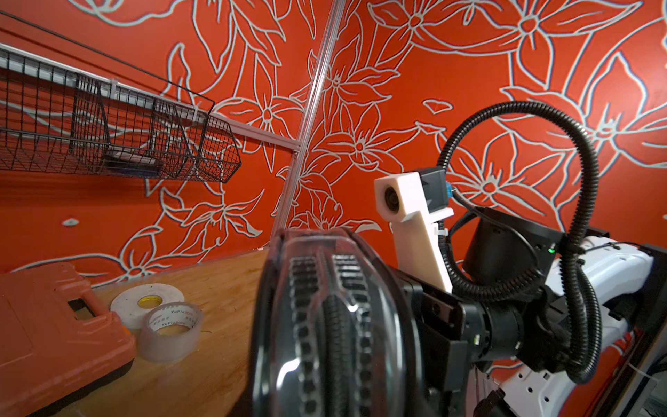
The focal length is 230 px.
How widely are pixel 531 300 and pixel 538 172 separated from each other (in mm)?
547

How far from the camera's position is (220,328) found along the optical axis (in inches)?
20.20

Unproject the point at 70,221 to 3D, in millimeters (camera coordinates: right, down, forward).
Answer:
(-511, 23, 464)

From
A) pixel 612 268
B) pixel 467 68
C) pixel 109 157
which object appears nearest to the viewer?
pixel 612 268

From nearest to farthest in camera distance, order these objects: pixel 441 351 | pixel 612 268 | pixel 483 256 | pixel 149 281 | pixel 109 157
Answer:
1. pixel 441 351
2. pixel 483 256
3. pixel 612 268
4. pixel 109 157
5. pixel 149 281

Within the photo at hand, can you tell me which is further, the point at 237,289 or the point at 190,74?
the point at 237,289

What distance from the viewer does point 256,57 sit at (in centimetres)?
64.7

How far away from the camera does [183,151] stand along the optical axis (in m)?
0.57

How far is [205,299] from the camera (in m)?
0.58

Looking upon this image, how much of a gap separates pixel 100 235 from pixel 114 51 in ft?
1.13

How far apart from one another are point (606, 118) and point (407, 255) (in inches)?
26.71

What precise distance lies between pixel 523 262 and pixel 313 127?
2.733 ft

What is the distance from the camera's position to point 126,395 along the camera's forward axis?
13.99 inches

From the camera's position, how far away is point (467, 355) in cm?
13.7

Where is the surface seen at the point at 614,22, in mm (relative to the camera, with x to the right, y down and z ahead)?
(624, -387, 493)

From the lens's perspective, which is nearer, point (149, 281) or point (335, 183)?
point (149, 281)

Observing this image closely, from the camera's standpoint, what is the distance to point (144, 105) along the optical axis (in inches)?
17.97

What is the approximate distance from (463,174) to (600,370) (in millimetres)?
507

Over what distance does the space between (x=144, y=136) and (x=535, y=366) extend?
70.7 centimetres

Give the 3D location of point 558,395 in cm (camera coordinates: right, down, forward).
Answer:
(31.5, 24.6, 32.8)

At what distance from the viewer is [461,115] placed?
2.133ft

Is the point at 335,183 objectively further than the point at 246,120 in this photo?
Yes

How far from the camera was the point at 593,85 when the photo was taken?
20.25 inches
